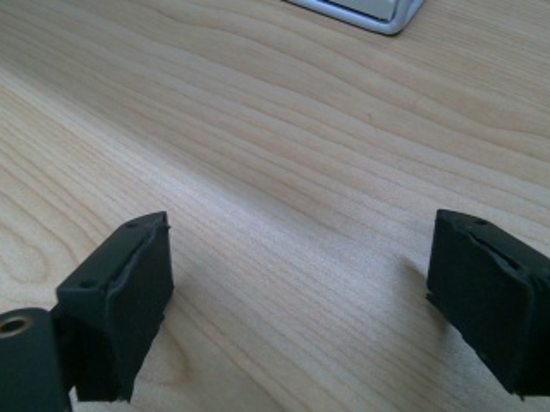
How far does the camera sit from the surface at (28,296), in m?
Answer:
0.104
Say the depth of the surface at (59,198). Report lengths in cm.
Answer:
13.4
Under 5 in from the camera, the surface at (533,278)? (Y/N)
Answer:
Y.
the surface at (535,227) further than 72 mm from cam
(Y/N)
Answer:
Y.
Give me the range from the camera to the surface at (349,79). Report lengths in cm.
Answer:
16.5
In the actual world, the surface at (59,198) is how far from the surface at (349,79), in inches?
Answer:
5.0
